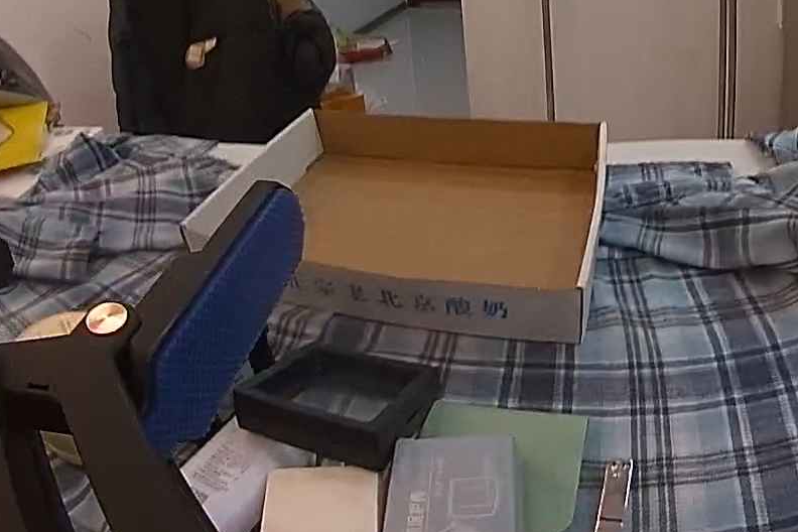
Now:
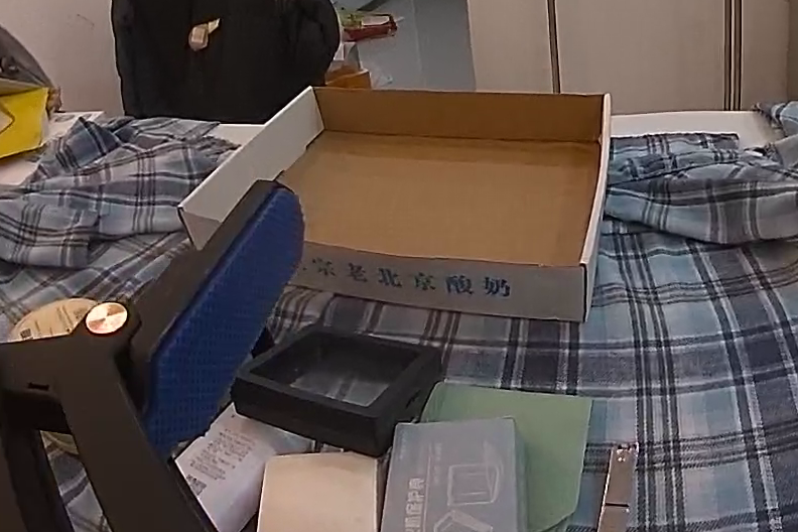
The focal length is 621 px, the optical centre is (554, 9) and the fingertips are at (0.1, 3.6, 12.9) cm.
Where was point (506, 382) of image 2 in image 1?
[503, 401]
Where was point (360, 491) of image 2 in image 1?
[361, 503]
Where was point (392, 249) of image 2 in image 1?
[391, 270]
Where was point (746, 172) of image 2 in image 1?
[738, 200]
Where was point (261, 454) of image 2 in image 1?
[263, 467]
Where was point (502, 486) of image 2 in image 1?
[501, 499]
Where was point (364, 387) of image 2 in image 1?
[364, 404]
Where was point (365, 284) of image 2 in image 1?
[365, 304]
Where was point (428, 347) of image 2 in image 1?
[427, 366]
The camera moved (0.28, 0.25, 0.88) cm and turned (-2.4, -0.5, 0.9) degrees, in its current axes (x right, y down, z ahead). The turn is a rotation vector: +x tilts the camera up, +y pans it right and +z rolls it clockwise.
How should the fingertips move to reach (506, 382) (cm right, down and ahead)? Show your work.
Same point in image 1: (503, 401)
Lens distortion: too large to triangulate
Estimated depth: about 24.2 cm
Right of the camera: about -2.2 cm
Down from the camera: about 16.8 cm
From the fingertips = (right, down, depth) - fingertips = (-2.2, 16.8, 24.2) - (0.1, 3.6, 12.9) = (-2.3, 13.2, 11.3) cm
Between the fingers? no
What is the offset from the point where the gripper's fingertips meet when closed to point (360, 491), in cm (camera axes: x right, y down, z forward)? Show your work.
Same point in image 1: (361, 503)
Lens distortion: too large to triangulate
Estimated depth: about 16.0 cm
Right of the camera: about -6.8 cm
Down from the camera: about 16.9 cm
From the fingertips = (right, down, depth) - fingertips = (-6.8, 16.9, 16.0) - (0.1, 3.6, 12.9) = (-6.9, 13.3, 3.1) cm
Between the fingers? no
